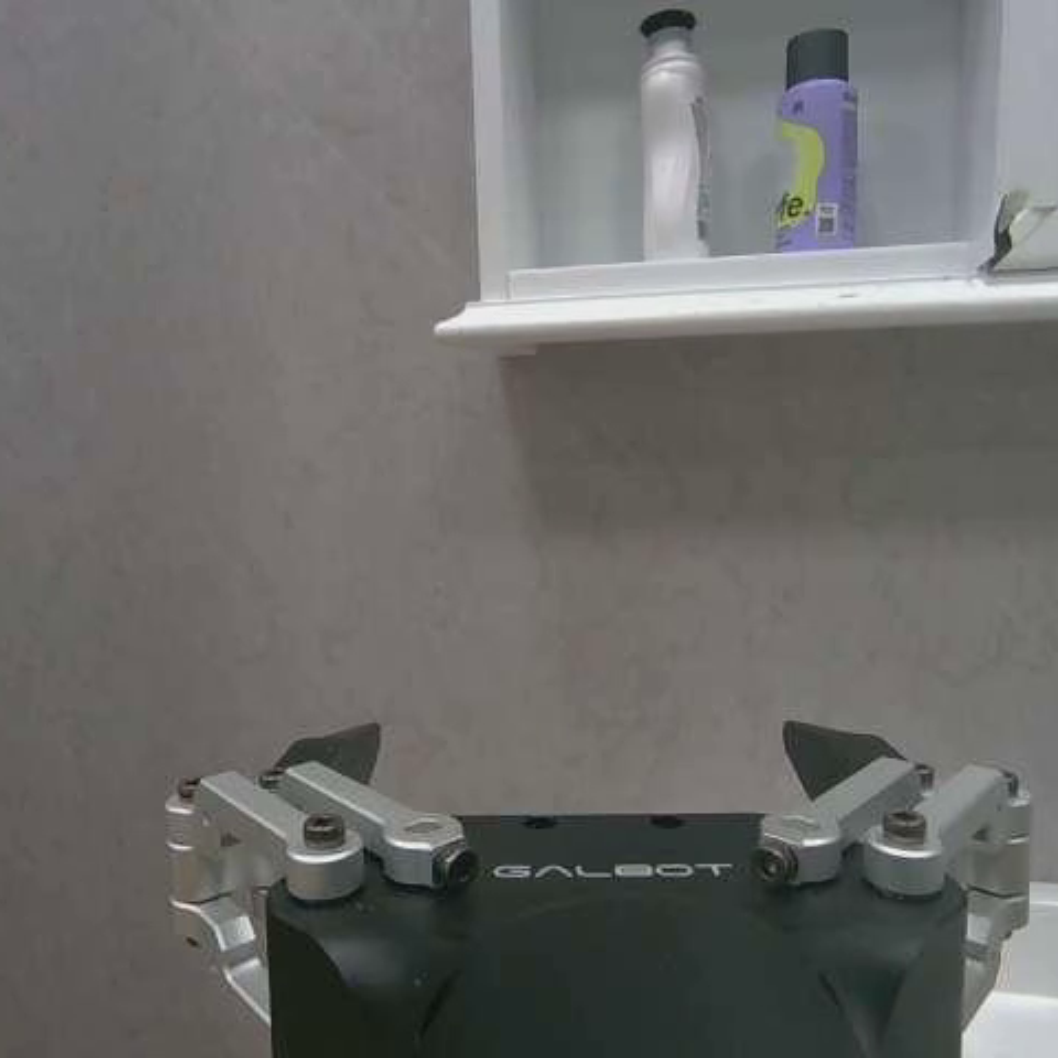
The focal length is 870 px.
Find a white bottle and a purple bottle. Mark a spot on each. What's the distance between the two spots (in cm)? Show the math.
White bottle: pixel (675, 82), depth ≈ 49.8 cm
Purple bottle: pixel (816, 208), depth ≈ 47.4 cm
Difference in the image plane ≈ 11.1 cm
Depth difference = 49.8 − 47.4 = 2.4 cm
Straight-line distance = √(difference in the image plane² + depth difference²) = √(11.1² + 2.4²) = 11.4 cm
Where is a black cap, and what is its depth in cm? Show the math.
Location: (816, 56)
Edges: (787, 58), (847, 58)
Apparent size = 847 − 787 = 60 px
Physical size ≈ 3.2 cm
Depth = focal length × physical size / apparent size = 870 × 3.2 / 60 = 46.4 cm
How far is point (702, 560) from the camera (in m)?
0.594
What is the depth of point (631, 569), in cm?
60.6
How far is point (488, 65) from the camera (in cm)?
49.2
